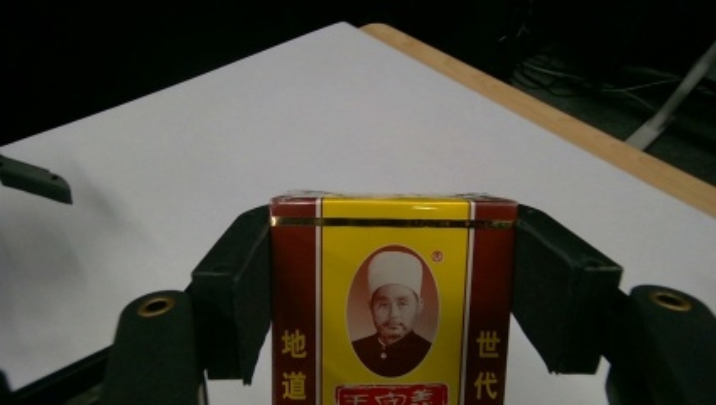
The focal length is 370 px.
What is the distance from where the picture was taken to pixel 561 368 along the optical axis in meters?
0.069

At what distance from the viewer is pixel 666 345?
0.171ft

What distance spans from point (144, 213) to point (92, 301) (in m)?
0.076

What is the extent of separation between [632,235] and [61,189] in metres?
0.424

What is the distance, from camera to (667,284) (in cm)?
27.0

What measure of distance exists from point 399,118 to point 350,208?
32.0cm

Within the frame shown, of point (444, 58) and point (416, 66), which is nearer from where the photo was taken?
point (416, 66)

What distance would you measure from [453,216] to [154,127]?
0.368m

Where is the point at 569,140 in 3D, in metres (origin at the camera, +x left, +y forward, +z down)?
(-0.233, 0.400, -0.067)

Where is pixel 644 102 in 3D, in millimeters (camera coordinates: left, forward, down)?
(-1223, 1552, -427)

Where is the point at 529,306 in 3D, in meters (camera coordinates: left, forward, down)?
(-0.036, 0.076, 0.022)

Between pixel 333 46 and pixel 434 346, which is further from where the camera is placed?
pixel 333 46

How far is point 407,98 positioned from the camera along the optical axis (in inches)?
15.88

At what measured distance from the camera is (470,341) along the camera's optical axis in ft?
0.259

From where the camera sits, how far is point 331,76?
0.426 metres

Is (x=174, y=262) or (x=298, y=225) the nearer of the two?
(x=298, y=225)

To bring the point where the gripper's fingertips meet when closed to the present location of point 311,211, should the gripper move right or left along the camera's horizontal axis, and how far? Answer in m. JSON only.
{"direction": "left", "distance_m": 0.018}

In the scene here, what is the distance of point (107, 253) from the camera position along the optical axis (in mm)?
271

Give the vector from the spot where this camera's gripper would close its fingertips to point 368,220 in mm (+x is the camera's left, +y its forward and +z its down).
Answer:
(6, -36, -3)

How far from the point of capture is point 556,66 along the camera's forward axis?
174.6 cm

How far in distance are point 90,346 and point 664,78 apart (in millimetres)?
2186

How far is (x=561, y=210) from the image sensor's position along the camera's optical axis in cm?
31.0

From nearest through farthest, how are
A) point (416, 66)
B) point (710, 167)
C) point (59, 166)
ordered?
point (59, 166)
point (416, 66)
point (710, 167)

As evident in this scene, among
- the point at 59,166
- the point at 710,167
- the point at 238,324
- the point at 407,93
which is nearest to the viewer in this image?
the point at 238,324

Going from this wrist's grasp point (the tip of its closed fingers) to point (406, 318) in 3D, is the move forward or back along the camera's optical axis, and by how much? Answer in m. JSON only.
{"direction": "back", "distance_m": 0.035}

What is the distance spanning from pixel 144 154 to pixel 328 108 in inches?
7.17

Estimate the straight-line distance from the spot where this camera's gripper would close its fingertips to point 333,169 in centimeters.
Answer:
22.6
